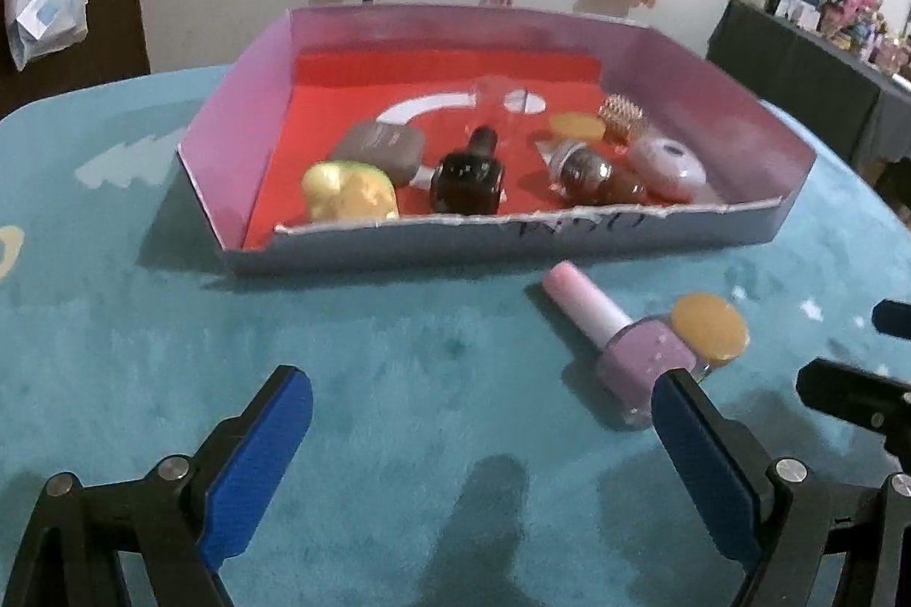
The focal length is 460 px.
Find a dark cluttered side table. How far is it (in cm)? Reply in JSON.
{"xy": [854, 84], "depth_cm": 80.5}
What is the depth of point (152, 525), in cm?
5.0
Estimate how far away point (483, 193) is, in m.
0.219
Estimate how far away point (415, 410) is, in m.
0.154
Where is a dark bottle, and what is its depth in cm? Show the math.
Pixel: (468, 175)
Edges: (435, 170), (504, 170)
Size in pixels = 504 − 435 = 69 px
True size ≈ 3.5 cm
Distance from the camera = focal length × true size / size in pixels = 460 × 3.5 / 69 = 23.3 cm
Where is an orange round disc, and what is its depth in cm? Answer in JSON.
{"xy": [709, 327], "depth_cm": 17.3}
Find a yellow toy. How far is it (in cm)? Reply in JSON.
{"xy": [349, 193], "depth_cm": 16.6}
